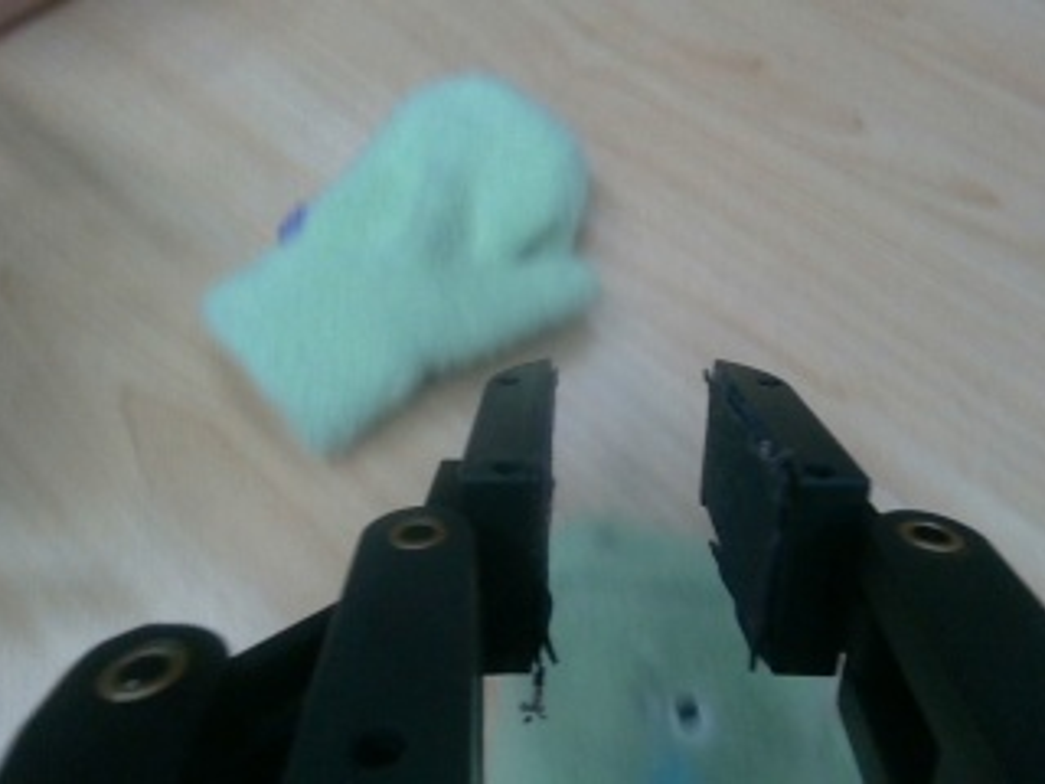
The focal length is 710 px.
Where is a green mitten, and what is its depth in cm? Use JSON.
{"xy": [419, 269], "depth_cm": 18.5}
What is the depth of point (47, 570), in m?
0.17
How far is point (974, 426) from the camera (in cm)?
19.3
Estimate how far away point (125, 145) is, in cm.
22.7
